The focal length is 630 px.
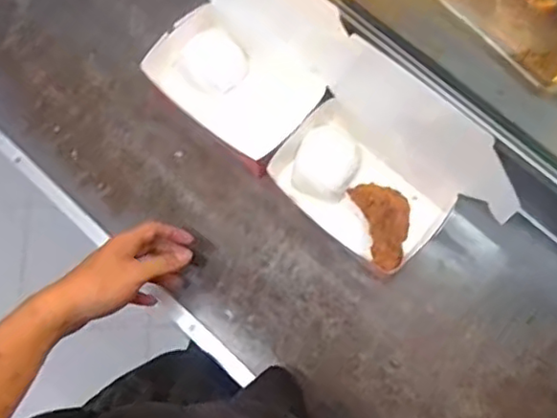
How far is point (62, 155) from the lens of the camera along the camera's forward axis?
2.492 ft

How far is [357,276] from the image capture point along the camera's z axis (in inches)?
28.02

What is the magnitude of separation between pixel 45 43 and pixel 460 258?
57.3 centimetres

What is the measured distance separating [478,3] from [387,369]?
15.80 inches

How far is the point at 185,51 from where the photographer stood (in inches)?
29.71

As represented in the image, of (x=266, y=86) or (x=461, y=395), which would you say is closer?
(x=461, y=395)

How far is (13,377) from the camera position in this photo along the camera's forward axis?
50.5 centimetres

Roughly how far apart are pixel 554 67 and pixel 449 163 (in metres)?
0.155

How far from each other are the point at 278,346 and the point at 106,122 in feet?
1.092

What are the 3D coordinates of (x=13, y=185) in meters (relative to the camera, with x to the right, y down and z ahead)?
(-0.691, -0.065, 1.722)

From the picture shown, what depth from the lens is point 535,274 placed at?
69.9 centimetres

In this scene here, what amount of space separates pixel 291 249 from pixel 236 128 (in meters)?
0.168

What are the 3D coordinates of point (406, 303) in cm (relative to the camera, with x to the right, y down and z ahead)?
(14.3, 10.6, 69.9)

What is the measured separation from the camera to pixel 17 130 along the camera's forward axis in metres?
0.789

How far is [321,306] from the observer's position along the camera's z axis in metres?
0.703

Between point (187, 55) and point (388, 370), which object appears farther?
point (187, 55)

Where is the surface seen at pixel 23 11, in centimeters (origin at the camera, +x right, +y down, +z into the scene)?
(-32.0, -24.9, 81.5)

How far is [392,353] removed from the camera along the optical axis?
684 mm

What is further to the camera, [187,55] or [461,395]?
[187,55]

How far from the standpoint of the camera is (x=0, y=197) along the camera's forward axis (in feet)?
5.679

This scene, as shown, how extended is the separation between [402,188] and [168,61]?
315 mm
